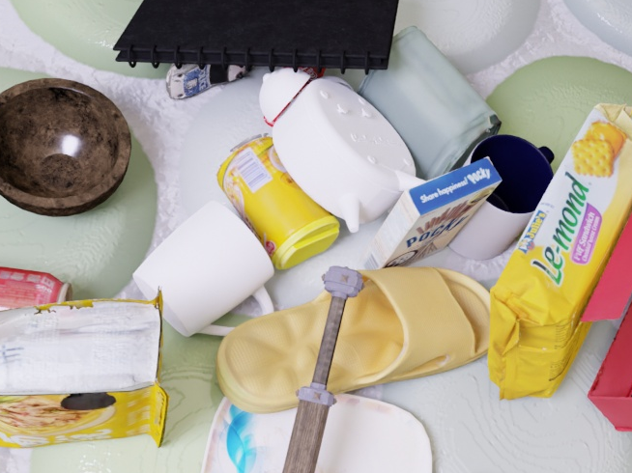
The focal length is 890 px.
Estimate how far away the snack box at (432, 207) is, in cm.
75.2
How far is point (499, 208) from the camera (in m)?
0.774
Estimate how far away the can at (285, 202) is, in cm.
77.2
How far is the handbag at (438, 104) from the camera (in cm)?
82.0
